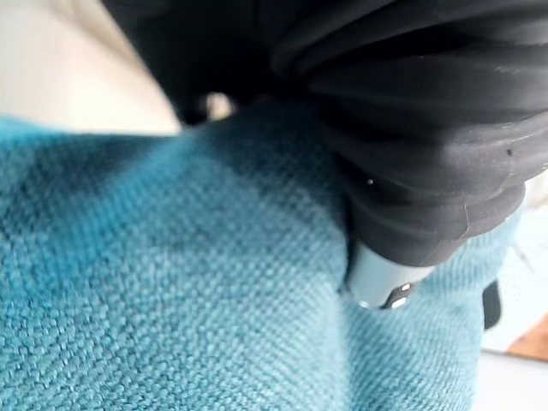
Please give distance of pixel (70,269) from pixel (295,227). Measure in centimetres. 5.9 centimetres.
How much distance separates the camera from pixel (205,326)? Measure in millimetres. 71 millimetres.
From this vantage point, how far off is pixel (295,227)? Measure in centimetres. 7.4 centimetres.
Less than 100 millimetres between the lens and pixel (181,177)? Yes.
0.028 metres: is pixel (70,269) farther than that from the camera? Yes.
